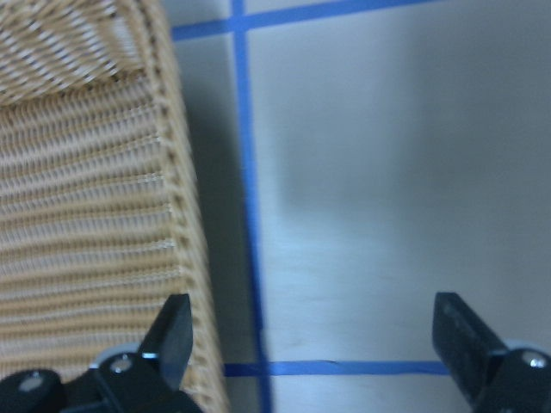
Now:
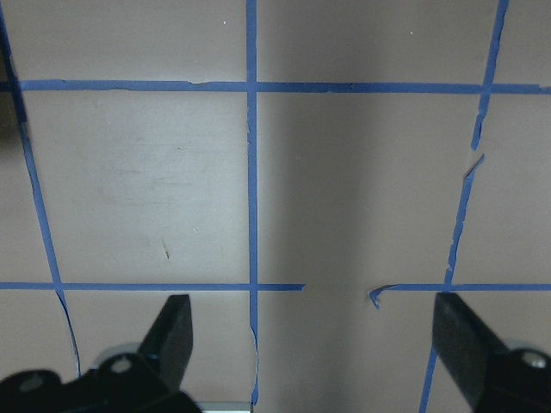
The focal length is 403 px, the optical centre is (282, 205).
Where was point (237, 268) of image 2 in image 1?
out of view
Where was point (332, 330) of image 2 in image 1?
out of view
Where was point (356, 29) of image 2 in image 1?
out of view
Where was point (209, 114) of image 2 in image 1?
out of view
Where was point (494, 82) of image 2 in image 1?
out of view
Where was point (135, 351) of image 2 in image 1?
on the gripper
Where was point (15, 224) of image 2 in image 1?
out of view
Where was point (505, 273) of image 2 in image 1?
out of view
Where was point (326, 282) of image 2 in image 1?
out of view
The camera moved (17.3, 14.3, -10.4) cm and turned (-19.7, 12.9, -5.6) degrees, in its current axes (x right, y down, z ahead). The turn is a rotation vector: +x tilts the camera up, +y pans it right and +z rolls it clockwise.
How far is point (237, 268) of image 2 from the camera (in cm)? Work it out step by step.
In image 1: out of view, so can't triangulate
Depth by eye ~ 48.2 cm
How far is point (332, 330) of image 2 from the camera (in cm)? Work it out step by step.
In image 1: out of view, so can't triangulate
Depth by eye ~ 51.8 cm
